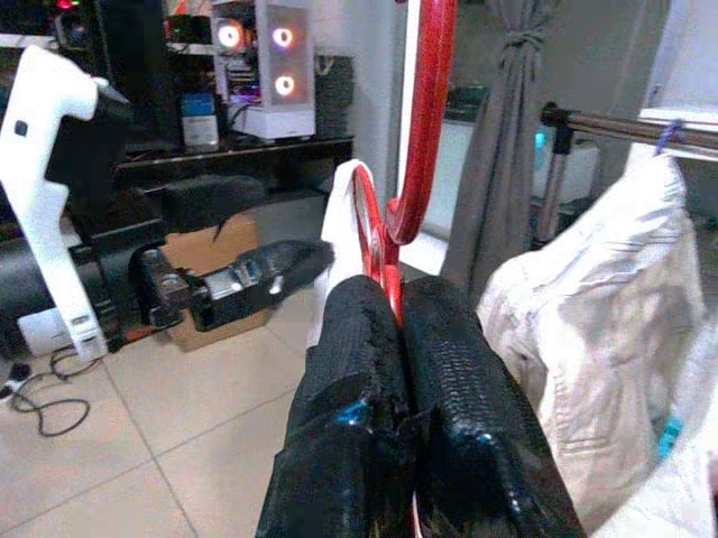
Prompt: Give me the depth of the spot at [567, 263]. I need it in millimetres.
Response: approximately 449 millimetres

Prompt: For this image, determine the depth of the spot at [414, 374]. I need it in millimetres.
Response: approximately 69 millimetres

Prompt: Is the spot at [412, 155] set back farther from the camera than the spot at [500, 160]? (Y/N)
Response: N

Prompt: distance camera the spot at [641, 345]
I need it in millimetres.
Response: approximately 512 millimetres

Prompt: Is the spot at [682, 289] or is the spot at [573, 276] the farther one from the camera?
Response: the spot at [682, 289]

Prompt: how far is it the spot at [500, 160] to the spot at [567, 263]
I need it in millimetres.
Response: approximately 941 millimetres

